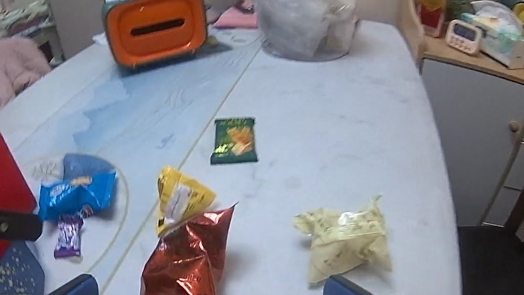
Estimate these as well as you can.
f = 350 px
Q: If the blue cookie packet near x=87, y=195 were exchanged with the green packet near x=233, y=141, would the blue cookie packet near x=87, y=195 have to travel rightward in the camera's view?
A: yes
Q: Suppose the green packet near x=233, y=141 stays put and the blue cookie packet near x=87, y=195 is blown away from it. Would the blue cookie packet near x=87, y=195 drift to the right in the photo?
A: no
